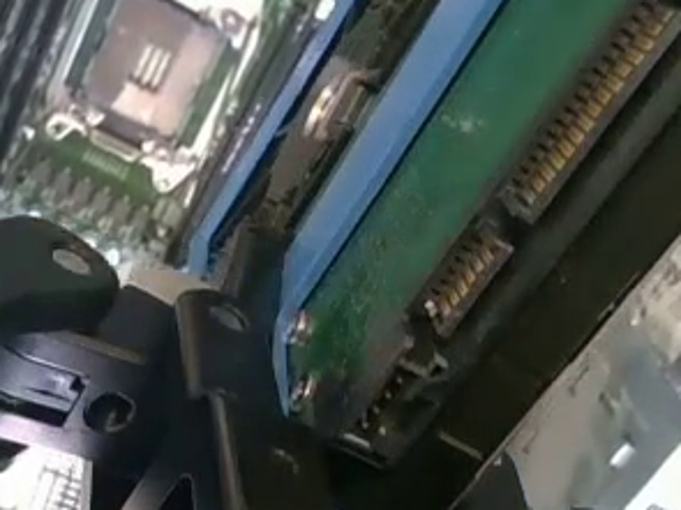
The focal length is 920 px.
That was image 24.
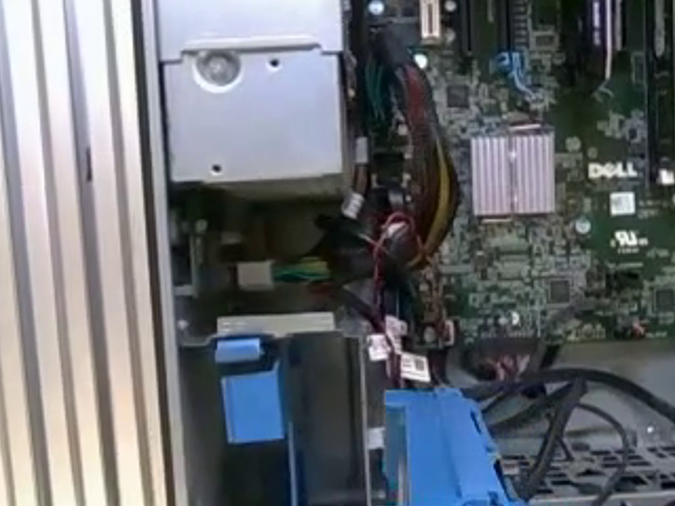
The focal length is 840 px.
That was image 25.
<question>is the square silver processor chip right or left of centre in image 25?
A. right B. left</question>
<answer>A</answer>
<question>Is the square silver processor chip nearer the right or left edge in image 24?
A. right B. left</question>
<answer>B</answer>
